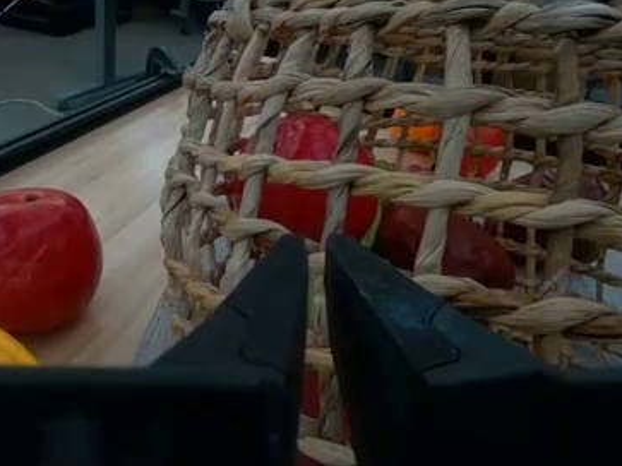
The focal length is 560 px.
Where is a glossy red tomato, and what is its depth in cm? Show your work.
Location: (26, 257)
Opposite edges: (28, 189), (28, 331)
Size in pixels = 331 − 189 = 142 px
True size ≈ 7.9 cm
Distance from the camera = focal length × true size / size in pixels = 560 × 7.9 / 142 = 31.2 cm
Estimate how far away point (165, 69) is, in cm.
82.2
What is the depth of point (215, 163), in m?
0.132
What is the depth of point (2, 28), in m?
3.896
